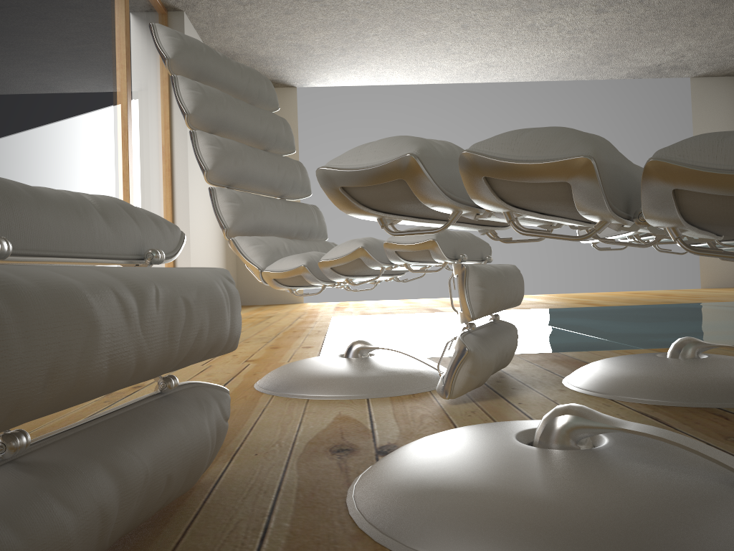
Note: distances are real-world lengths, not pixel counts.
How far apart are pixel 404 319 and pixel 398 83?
13.1 ft

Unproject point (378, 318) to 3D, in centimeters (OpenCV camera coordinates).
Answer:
(8, 41, 412)

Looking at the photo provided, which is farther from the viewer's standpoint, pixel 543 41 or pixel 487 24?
pixel 543 41

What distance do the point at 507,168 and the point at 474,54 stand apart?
6.16 m

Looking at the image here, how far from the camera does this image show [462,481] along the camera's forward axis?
71 cm

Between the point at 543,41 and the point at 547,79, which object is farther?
the point at 547,79

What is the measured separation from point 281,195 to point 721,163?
161 centimetres

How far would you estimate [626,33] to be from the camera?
591 centimetres

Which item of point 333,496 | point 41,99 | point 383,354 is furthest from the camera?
point 41,99

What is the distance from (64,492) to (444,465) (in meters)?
0.42

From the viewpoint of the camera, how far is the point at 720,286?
7.31 meters

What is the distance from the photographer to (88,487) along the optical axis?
0.55 meters

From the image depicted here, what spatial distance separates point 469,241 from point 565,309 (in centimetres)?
300

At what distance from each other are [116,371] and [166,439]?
184 mm

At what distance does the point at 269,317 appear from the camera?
15.4 feet

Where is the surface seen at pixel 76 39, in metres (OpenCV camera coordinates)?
(-1.52, -1.14, 3.33)

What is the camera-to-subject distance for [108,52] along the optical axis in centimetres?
380

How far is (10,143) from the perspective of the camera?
2633mm

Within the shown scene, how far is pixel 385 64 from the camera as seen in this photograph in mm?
6534

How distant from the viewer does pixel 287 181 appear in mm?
1931

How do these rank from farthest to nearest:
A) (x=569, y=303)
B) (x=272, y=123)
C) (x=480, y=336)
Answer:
(x=569, y=303) → (x=272, y=123) → (x=480, y=336)

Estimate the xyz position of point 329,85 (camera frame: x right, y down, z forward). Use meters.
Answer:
(-0.42, -1.93, 7.17)

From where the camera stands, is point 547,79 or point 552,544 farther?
point 547,79
